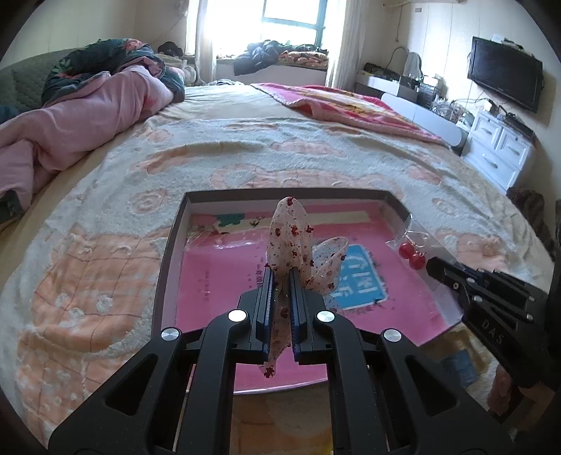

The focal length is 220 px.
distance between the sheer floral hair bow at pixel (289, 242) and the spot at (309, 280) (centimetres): 2.7
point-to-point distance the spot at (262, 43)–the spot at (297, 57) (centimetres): 48.9
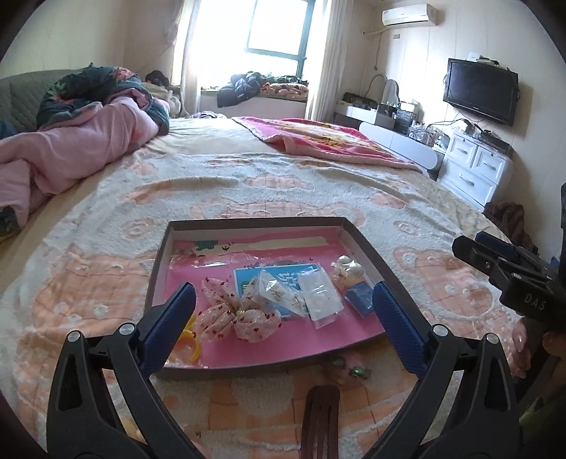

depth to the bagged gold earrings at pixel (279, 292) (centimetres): 22.8
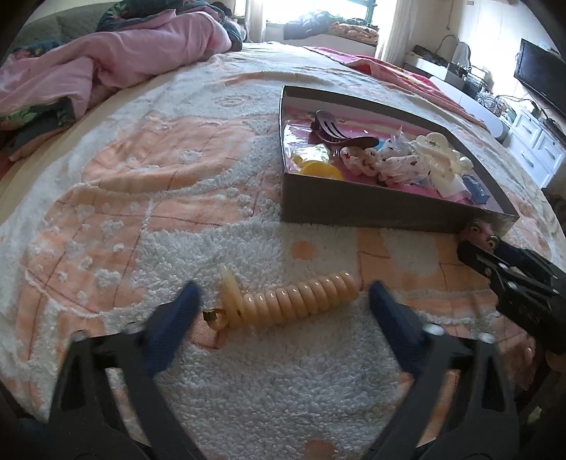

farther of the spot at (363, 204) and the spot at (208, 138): spot at (208, 138)
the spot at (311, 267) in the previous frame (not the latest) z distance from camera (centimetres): 31.0
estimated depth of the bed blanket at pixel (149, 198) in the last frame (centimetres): 15.2
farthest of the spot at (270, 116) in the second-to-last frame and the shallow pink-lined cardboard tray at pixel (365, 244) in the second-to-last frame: spot at (270, 116) in the second-to-last frame
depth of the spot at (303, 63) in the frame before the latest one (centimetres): 273.2
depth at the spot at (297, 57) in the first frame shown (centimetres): 210.2
